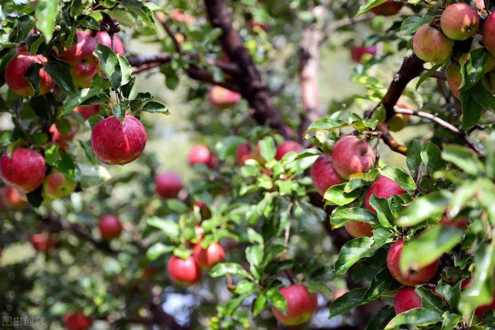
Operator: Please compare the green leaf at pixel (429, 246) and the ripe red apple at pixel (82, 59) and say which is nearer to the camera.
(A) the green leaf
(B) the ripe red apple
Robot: A
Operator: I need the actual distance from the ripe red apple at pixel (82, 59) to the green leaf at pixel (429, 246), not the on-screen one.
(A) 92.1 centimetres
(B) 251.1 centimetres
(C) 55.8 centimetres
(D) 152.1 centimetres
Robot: C
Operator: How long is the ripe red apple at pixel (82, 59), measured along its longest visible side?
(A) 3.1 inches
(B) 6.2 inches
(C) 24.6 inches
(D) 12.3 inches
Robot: A
